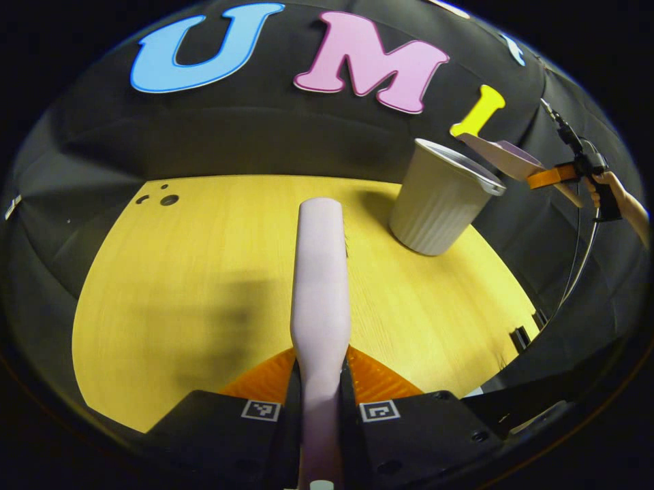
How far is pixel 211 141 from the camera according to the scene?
0.427 meters

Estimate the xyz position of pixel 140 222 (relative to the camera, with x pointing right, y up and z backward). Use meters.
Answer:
(-0.412, 0.061, -0.351)

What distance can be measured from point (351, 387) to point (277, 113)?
54.8 cm

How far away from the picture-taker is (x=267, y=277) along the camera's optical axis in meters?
0.328

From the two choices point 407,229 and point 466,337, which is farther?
point 407,229

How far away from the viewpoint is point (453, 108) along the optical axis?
0.406 metres

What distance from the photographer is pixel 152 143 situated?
0.359 m

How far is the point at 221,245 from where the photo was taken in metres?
0.354

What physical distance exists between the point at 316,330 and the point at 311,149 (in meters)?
0.537

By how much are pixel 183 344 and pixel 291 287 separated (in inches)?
7.43

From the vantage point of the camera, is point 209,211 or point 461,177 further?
point 209,211

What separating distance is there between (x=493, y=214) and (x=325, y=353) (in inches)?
29.83

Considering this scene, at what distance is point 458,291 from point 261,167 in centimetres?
58.7

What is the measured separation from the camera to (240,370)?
0.215 meters

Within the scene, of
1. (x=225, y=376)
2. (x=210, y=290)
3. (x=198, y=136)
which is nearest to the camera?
(x=225, y=376)

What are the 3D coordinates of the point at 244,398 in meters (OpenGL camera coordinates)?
(-0.034, -0.074, -0.066)

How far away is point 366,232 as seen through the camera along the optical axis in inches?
18.18

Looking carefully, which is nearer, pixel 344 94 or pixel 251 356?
pixel 251 356

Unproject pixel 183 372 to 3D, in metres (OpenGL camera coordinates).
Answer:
(-0.182, -0.184, -0.186)

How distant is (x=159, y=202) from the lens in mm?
409

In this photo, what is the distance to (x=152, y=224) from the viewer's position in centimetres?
35.5

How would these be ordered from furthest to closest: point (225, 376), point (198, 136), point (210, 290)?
point (198, 136), point (210, 290), point (225, 376)

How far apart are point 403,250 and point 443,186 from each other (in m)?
0.178
